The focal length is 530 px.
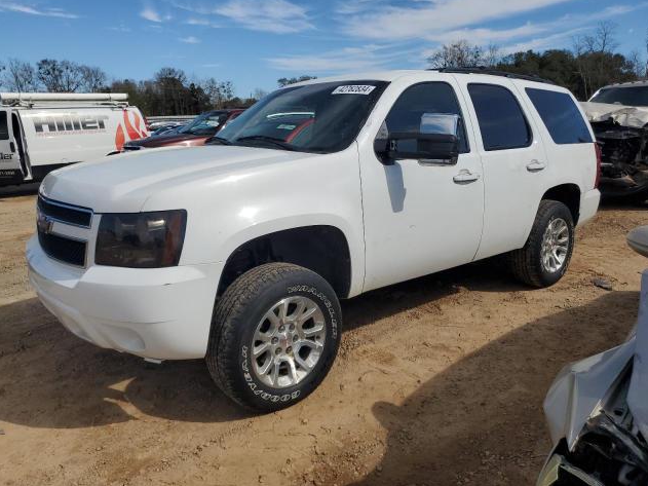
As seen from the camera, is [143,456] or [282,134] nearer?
[143,456]

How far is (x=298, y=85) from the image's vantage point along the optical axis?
4.33 m

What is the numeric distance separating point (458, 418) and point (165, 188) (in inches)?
79.5

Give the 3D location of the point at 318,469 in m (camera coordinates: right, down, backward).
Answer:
(-0.03, 1.11, -2.63)

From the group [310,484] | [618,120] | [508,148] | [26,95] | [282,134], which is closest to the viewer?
[310,484]

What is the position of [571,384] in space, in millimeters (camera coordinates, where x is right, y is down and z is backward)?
(839, 480, -1810)

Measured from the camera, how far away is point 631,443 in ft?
4.77

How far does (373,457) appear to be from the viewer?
2694mm

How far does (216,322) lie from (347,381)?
1060mm

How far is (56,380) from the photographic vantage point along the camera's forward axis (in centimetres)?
353

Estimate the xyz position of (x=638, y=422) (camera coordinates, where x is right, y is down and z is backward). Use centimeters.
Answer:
(88, 51, -150)

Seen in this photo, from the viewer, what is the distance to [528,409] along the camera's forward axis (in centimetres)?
308

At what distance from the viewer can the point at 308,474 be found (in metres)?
2.60

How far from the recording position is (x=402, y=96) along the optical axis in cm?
365

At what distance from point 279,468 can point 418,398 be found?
38.7 inches

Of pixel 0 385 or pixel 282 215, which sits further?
pixel 0 385

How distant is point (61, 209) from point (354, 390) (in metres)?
1.99

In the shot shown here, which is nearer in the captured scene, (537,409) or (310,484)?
(310,484)

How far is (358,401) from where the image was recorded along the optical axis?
126 inches

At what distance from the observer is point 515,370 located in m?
3.52

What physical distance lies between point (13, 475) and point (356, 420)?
1.77 m

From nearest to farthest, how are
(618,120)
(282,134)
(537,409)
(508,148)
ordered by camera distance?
(537,409), (282,134), (508,148), (618,120)

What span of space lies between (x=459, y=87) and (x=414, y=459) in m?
2.72
